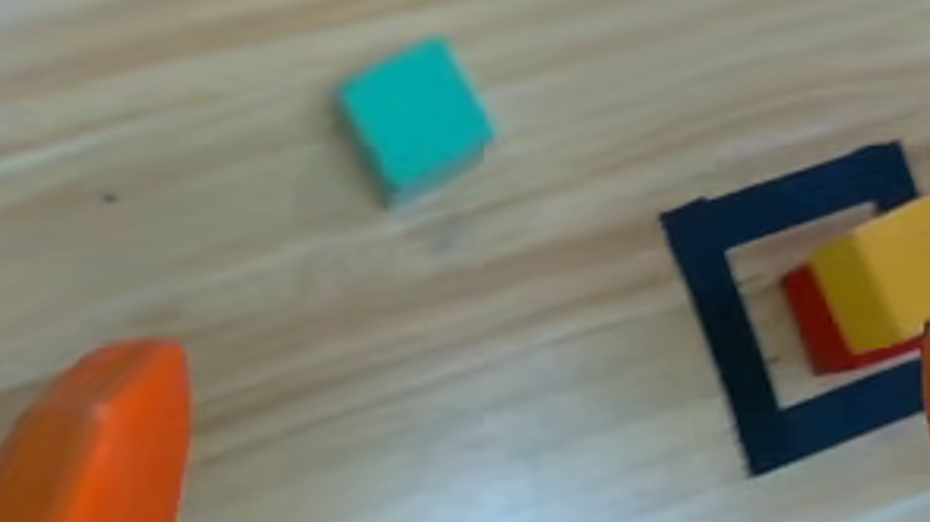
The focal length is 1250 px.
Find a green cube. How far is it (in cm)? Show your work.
Pixel: (415, 115)
Edges: (389, 62), (447, 178)
Apparent span = √((447 - 389)² + (178 - 62)²) = 130 px
Actual span ≈ 4.3 cm
Distance from the camera = focal length · actual span / apparent span = 1250 · 4.3 / 130 = 41.3 cm
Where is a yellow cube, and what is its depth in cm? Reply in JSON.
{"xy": [909, 267], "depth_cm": 39.0}
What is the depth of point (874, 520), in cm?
46.0
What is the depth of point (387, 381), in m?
0.443
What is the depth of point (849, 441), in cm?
46.2
